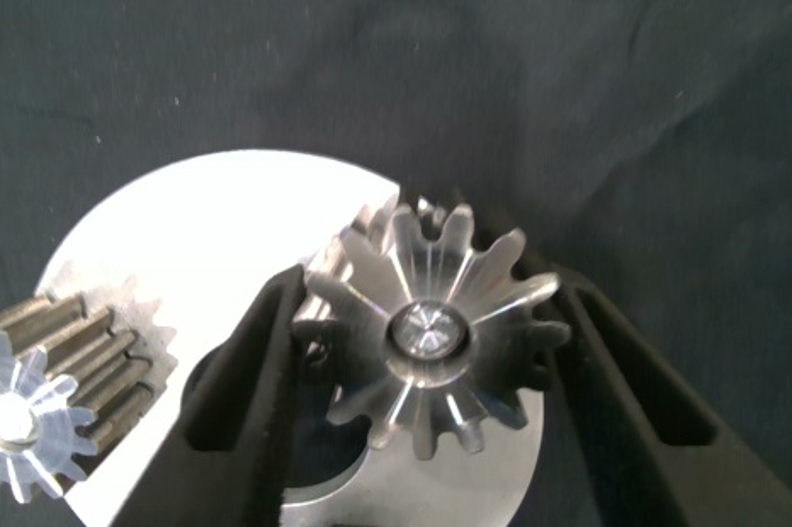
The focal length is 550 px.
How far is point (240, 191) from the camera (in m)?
0.128
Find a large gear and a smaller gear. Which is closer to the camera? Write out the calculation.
Large gear: at (439, 339), depth ≈ 9.8 cm
Smaller gear: at (4, 419), depth ≈ 12.2 cm
Comparison: 9.8 < 12.2
Closer: large gear
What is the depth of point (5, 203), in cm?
14.0
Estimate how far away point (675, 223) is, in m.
0.130
